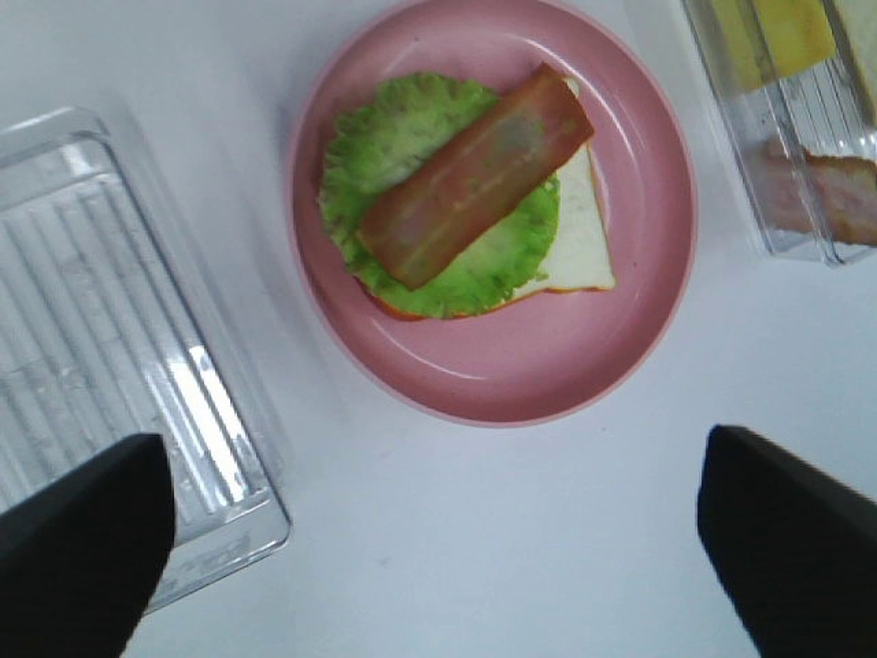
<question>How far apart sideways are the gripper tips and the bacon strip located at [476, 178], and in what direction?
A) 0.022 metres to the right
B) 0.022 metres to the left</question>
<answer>A</answer>
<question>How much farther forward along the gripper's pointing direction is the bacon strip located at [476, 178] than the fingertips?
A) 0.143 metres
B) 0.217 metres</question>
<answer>B</answer>
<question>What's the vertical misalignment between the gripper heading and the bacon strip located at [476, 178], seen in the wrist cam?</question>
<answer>0.012 metres up</answer>
